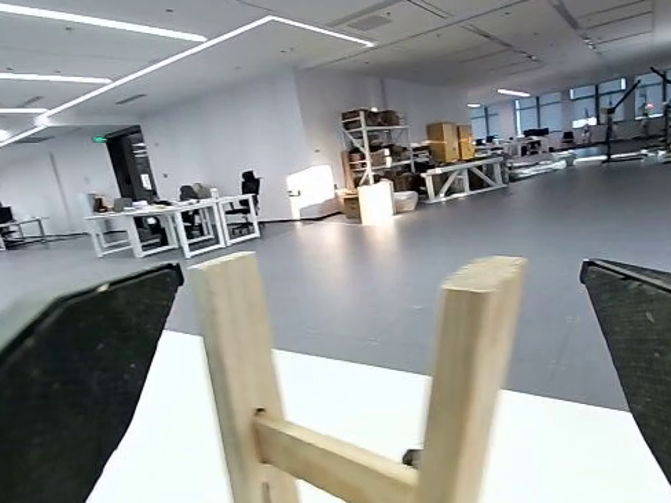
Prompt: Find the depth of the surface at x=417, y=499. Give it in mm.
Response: 148 millimeters

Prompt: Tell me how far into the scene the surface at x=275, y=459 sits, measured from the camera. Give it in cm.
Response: 20 centimeters

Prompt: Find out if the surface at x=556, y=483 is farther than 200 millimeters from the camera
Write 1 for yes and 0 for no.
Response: 1

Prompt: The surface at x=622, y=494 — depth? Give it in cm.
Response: 30 centimeters

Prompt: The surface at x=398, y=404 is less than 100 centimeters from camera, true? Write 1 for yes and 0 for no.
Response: 1

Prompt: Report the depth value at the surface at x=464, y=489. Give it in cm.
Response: 14 centimeters

